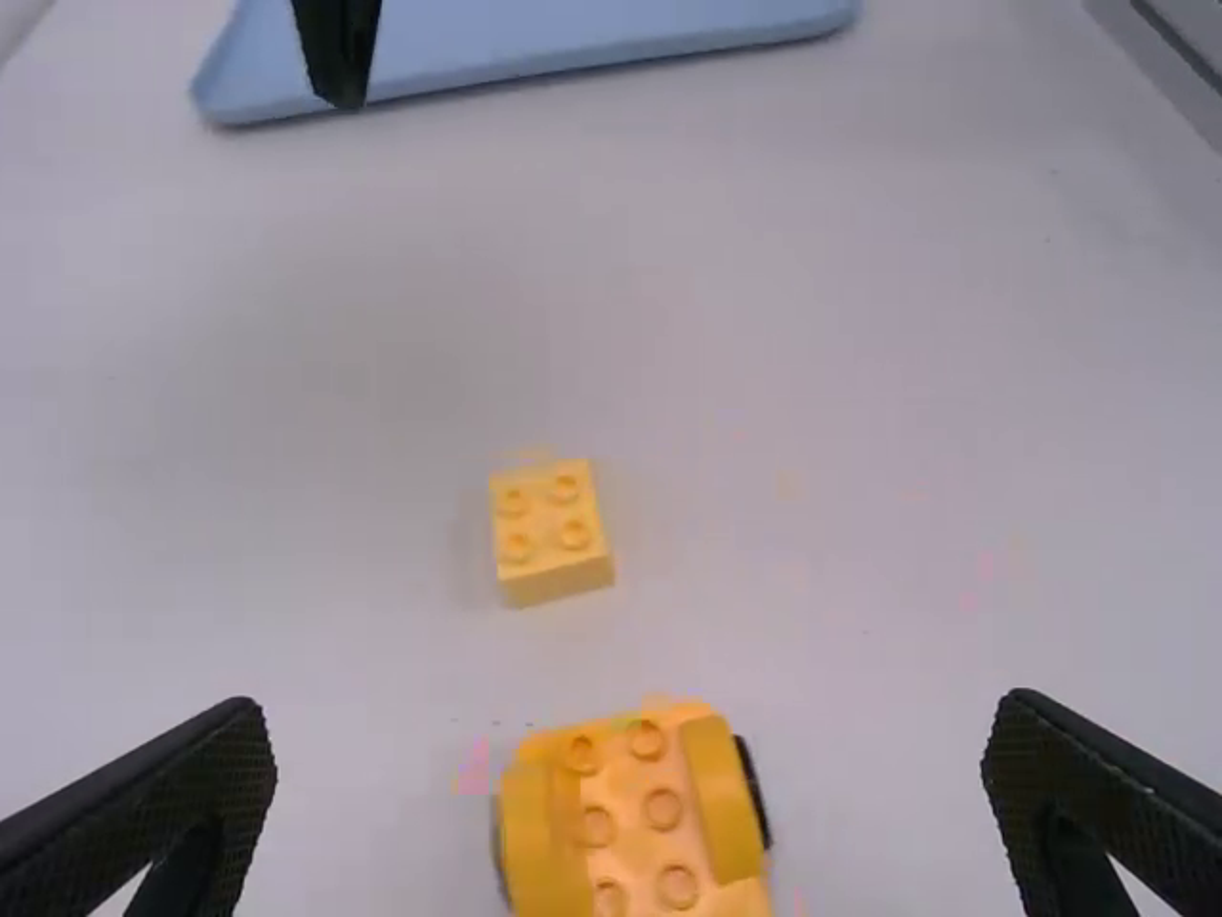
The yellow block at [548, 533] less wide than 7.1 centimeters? Yes
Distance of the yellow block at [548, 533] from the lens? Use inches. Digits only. 8.6
